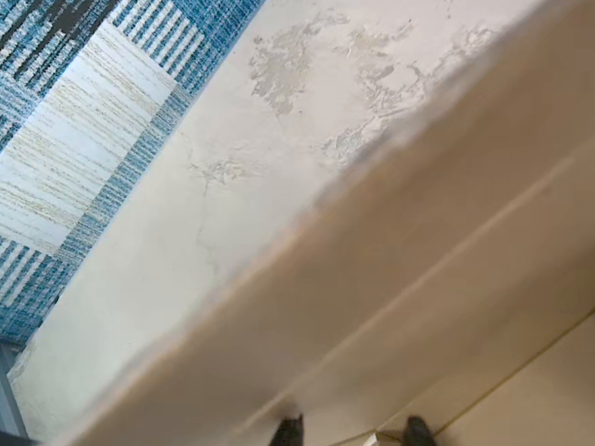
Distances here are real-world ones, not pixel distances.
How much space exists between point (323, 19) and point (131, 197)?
28.3 centimetres

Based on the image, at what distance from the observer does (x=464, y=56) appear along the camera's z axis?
342mm

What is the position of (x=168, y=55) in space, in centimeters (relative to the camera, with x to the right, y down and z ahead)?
(-16.2, -20.3, 59.8)

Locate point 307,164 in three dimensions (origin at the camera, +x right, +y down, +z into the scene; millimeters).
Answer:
(12, -48, 397)

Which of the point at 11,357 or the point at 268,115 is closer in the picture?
the point at 268,115

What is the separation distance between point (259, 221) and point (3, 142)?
1.049 ft

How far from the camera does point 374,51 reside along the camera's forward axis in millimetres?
406

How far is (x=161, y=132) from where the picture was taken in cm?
63.0

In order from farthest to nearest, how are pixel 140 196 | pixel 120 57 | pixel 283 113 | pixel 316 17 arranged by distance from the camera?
pixel 120 57 → pixel 140 196 → pixel 316 17 → pixel 283 113

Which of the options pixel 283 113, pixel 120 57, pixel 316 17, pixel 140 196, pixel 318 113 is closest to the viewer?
pixel 318 113

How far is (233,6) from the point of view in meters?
0.63

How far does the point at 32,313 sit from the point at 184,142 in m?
0.29

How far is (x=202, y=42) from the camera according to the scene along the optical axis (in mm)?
619

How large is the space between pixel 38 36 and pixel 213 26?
20.4cm

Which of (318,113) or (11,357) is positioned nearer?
(318,113)

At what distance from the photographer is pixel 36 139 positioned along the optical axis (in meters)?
0.55

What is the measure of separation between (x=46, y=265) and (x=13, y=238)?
0.05m

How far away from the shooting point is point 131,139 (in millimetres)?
610

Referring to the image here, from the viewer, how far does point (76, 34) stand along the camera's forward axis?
531 millimetres

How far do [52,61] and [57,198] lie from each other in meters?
0.15

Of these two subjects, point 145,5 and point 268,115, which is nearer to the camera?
point 268,115

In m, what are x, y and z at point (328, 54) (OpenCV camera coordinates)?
(0.033, -0.157, 0.443)

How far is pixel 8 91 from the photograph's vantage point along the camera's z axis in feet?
1.69
